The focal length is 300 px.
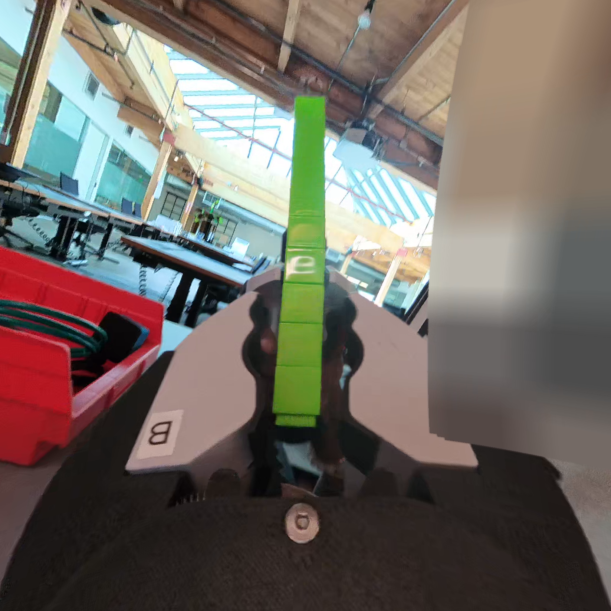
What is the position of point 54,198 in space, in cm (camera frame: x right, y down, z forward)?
(-217.4, -90.6, 263.4)

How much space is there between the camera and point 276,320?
0.20 m

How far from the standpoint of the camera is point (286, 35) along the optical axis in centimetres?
321.7

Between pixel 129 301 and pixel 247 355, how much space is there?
1.179ft

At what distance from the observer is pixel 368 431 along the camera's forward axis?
0.222 ft

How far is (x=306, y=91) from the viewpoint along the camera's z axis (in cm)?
395.7

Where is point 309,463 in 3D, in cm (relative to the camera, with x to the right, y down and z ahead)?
(0.6, 19.6, 35.8)

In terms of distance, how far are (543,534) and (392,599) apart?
0.100 ft

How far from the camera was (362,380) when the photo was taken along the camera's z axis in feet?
0.27

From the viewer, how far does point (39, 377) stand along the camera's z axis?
0.636ft

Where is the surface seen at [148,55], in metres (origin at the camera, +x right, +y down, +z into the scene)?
(-2.543, -4.024, 5.060)

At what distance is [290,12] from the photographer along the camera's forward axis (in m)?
2.94

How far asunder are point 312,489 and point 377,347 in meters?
0.30

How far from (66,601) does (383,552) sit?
4.6cm

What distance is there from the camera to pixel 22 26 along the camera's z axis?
14.775 feet

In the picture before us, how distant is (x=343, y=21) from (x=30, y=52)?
3.38 meters

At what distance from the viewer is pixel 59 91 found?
5.15m

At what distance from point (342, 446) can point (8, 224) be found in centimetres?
456.0
